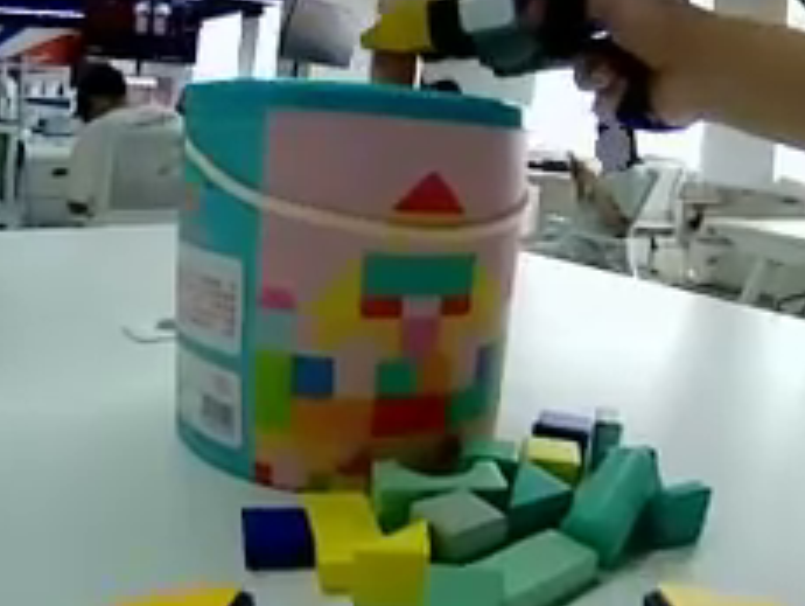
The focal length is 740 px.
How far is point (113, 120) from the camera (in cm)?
244.1
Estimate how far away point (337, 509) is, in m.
0.322
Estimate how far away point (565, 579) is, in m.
0.280
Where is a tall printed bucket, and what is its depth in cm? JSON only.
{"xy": [348, 285], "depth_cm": 33.9}
